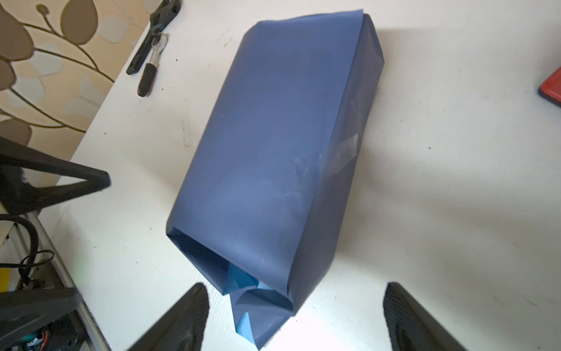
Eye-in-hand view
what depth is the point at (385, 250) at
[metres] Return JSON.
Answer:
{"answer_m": 0.18}
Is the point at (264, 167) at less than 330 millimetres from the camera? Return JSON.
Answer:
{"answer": true}
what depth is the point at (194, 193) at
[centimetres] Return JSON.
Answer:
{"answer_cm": 20}
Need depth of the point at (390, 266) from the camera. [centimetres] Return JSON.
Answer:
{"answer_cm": 18}
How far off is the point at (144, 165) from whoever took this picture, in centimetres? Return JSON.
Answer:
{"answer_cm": 39}
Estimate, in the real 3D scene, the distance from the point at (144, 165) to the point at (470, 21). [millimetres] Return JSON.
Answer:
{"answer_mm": 467}
